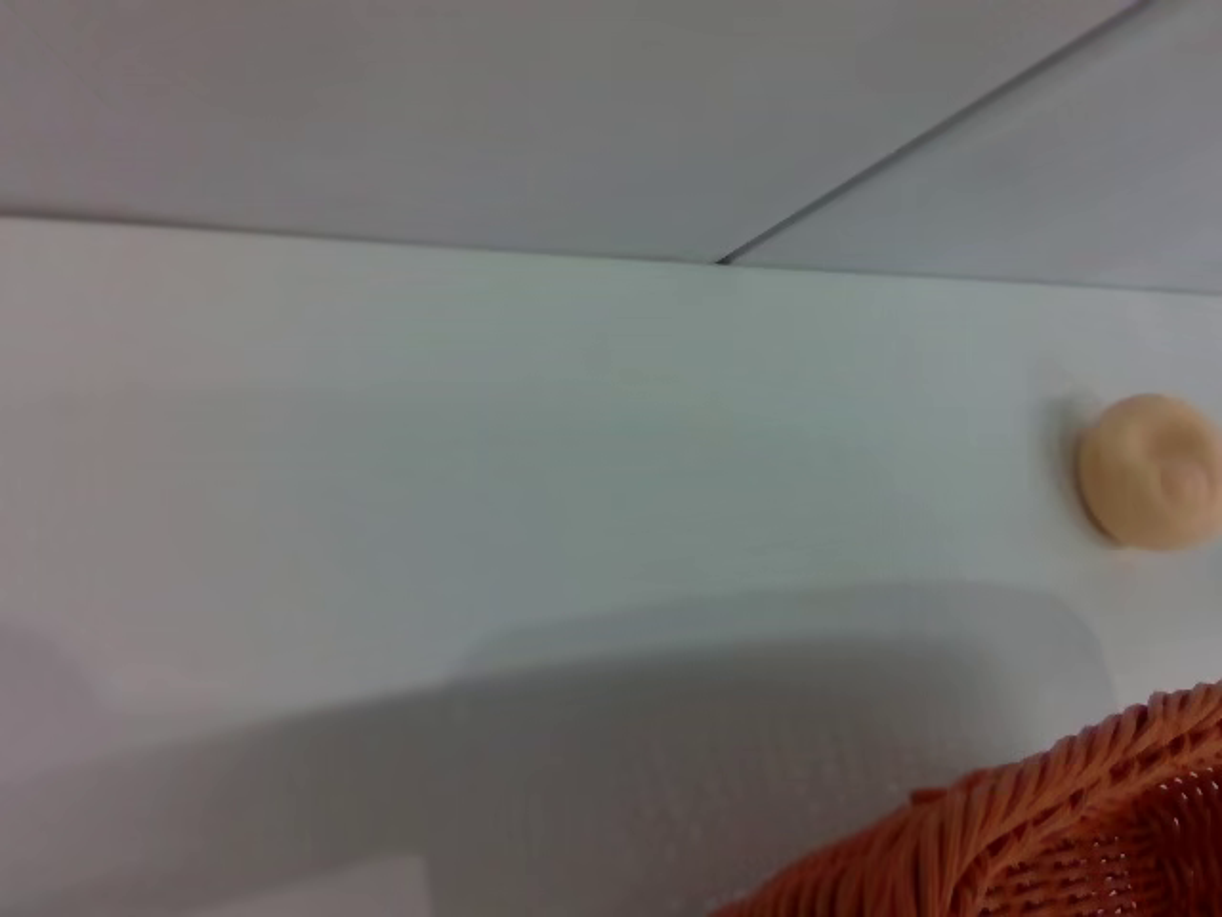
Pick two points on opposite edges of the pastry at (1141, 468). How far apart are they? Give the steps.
Physical size ≈ 6.1 cm
Endpoints: (1141, 394), (1141, 549)
Size in pixels = 549 − 394 = 155 px
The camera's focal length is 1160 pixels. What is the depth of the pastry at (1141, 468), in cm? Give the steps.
Distance = focal length × physical size ÷ size in pixels = 1160 × 6.1 ÷ 155 = 45.7 cm
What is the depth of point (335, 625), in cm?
25.9
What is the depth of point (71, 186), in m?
0.240
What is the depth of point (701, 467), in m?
0.345
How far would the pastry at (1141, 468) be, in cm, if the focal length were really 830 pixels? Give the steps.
Distance = focal length × physical size ÷ size in pixels = 830 × 6.1 ÷ 155 = 32.7 cm
